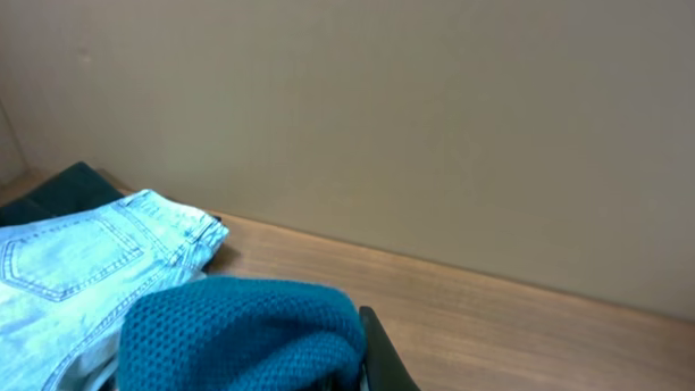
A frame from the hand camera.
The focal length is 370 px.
depth from camera for pixel <562, 61>
(in centimeters) Tell me briefly.

From the lens, pixel <562, 61> is about 40.6 cm away.

Pixel <677, 306> vs pixel <32, 324>: is the first one farther from the camera? Return a boolean.

True

camera to pixel <156, 251> distance pls
(in centimeters) Tell me briefly.

The depth of pixel <156, 251> is 50.6 cm.

Estimate the distance between the camera and pixel <376, 175>. (in centimeters) Use a full sentence.

From where the picture was taken, pixel <376, 175> is about 55.6 cm away.

What's the range from the camera to pixel <149, 207>? (in centimeters) Use a full sentence.

From the viewpoint of this photo, pixel <149, 207> is 58.2 cm away.

